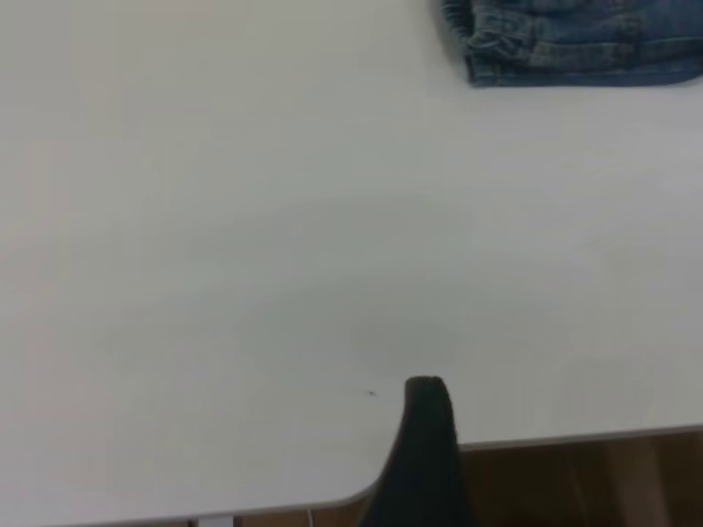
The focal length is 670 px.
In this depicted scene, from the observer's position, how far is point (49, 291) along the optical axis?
1.483 feet

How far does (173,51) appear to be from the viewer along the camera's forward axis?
22.07 inches

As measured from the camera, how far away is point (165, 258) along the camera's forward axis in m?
0.46

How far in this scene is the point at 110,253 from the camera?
46.3cm

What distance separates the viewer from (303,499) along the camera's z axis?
37.3 cm

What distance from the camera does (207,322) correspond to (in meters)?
0.43

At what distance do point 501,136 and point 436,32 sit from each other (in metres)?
0.12

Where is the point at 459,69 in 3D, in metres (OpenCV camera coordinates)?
(0.078, -0.157, 0.527)

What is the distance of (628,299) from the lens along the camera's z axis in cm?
41.6

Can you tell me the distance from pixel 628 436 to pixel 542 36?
28.7 centimetres

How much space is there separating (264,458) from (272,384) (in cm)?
4.4

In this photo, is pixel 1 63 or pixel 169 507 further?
pixel 1 63

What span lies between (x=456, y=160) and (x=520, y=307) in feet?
0.41

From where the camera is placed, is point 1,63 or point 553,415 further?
point 1,63

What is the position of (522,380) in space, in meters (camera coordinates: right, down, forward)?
(0.095, 0.064, 0.395)

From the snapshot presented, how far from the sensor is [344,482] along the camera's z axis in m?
0.38

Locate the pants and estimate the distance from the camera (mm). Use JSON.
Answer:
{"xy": [582, 44], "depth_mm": 488}
